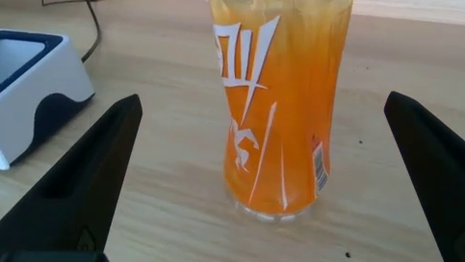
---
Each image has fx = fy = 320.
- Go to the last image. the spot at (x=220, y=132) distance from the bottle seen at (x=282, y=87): 14.7 cm.
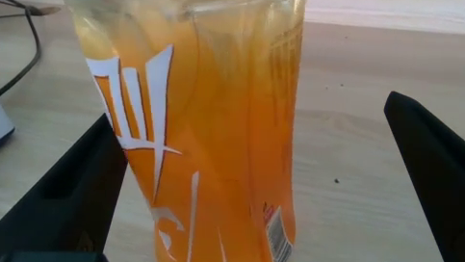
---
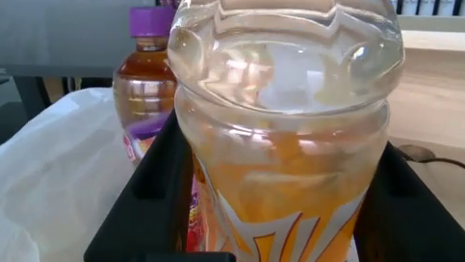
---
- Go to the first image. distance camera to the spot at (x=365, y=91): 30.8 cm.
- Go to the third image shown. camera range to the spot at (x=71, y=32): 45.8 cm.
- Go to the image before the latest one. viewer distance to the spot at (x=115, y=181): 9.8 cm.
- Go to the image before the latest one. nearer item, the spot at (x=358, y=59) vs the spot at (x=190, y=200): The spot at (x=190, y=200).
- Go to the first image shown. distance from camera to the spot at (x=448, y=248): 8.3 cm.
